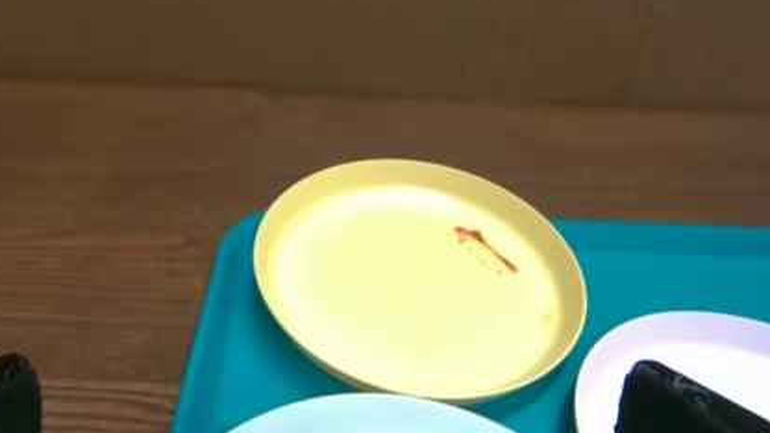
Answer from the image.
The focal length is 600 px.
- forward fingertip travel left to the yellow-green plate located at x=419, y=276 (m): 0.229
- L/R of the yellow-green plate located at x=419, y=276 w.r.t. gripper: right
